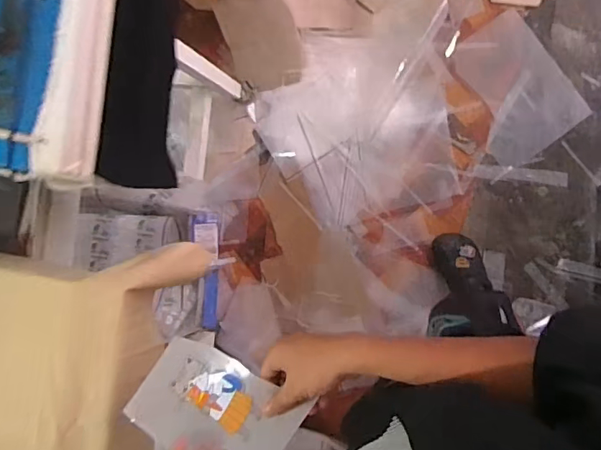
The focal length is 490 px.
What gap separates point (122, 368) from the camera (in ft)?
2.255

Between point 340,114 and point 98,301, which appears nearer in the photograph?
point 98,301

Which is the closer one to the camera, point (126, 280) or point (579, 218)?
point (126, 280)

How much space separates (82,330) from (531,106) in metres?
1.207

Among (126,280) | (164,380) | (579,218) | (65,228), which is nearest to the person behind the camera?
(164,380)

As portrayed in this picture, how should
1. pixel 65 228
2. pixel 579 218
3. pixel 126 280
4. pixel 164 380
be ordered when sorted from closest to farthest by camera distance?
pixel 164 380 < pixel 126 280 < pixel 65 228 < pixel 579 218

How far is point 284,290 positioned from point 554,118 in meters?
0.911

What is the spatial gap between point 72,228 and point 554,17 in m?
1.309

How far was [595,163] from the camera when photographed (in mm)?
1260

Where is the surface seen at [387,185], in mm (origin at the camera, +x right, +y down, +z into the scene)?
(253, -117, 1407)

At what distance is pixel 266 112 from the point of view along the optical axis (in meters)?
1.465

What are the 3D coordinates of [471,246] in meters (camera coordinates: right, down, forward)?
(0.471, 0.060, 1.314)

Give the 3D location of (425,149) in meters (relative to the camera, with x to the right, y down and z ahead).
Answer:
(0.359, -0.216, 1.375)

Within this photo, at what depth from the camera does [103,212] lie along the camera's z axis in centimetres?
123.0

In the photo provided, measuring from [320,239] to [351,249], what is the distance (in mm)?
98

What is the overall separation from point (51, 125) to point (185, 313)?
2.575 ft

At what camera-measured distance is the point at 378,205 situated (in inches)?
55.67

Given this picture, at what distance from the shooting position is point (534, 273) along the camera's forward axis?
1299mm

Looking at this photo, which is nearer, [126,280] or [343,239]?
[126,280]

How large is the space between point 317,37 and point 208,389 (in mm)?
1109

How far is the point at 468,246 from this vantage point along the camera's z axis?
1.317 m

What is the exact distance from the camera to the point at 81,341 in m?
0.654

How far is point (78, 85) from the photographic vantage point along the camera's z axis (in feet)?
1.723
